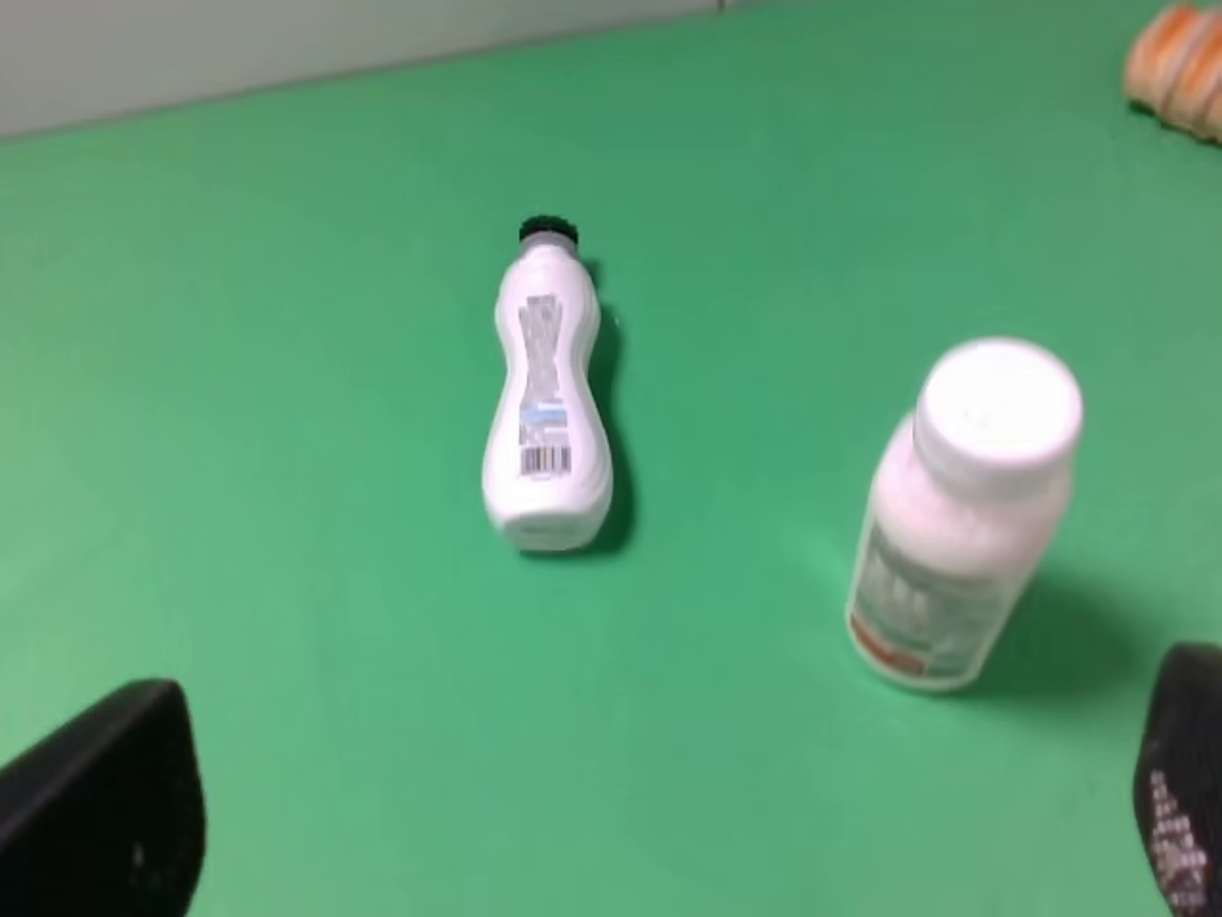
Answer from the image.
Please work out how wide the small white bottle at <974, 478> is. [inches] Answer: 1.7 inches
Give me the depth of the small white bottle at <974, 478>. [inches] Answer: 10.4 inches
